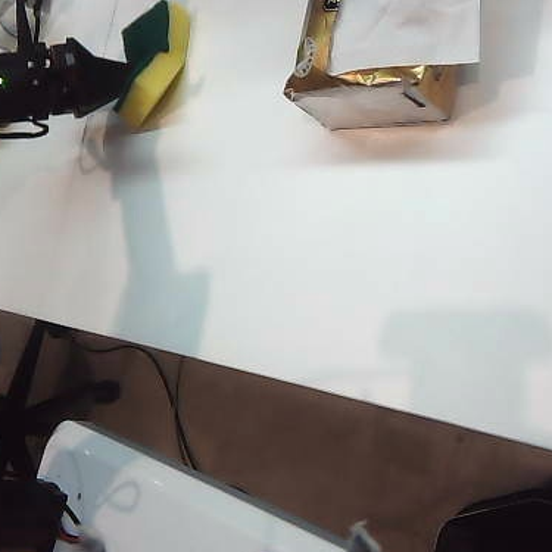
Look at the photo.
the tissue pack at 390,96 forward offset from the jaw tips along the approach axis:
32.9 centimetres
required lateral move for the tissue pack at 390,96:
right
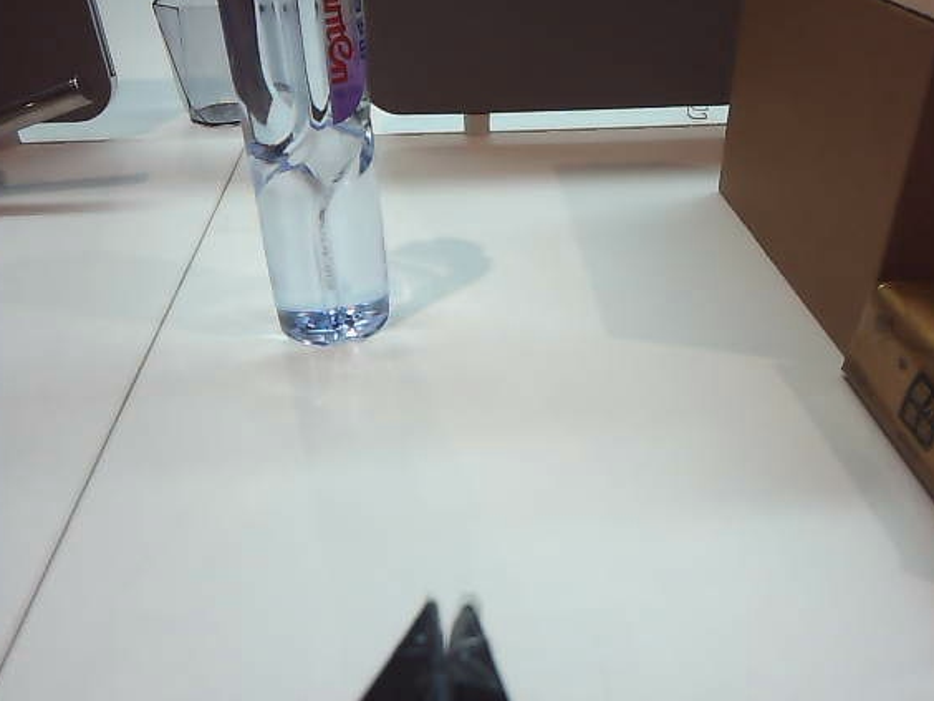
the brown cardboard box at 880,154 forward offset from the jaw tips along the approach axis:
29.0 centimetres
required lateral move for the brown cardboard box at 880,154:
right
